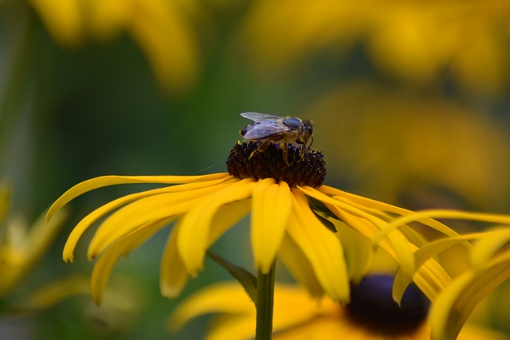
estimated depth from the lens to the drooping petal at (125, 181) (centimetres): 23.4
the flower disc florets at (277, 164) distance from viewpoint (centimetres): 25.3
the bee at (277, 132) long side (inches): 0.5
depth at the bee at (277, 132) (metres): 0.261
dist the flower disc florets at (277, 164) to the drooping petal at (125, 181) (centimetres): 3.2
